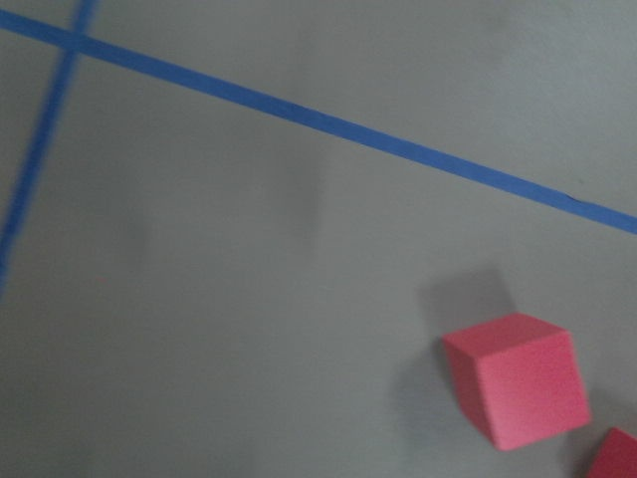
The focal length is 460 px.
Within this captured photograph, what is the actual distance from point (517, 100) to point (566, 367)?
15.7cm

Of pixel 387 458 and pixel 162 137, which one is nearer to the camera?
pixel 162 137

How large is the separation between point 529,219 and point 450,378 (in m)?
0.109

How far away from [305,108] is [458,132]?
0.093m

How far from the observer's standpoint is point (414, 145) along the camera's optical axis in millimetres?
275

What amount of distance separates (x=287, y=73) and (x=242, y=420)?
0.206 meters

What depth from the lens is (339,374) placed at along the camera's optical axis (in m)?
0.279

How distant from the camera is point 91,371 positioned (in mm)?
266

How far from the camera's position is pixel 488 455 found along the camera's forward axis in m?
0.289

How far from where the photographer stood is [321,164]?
0.272m

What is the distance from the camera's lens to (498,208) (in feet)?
0.925

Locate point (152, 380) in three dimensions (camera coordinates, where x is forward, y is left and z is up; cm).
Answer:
(26.9, 9.7, -8.2)

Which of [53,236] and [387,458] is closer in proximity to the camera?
[53,236]

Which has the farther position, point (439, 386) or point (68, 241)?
point (439, 386)

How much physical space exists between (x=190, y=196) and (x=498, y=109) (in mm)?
190

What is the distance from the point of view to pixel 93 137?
260 mm

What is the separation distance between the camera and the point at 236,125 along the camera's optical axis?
10.48 inches

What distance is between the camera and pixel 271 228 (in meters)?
0.271

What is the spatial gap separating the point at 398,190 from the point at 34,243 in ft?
0.694

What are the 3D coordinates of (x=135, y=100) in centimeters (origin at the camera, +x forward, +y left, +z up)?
(26.1, 10.3, 8.0)

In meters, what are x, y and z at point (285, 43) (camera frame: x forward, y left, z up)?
(0.267, 0.019, 0.114)
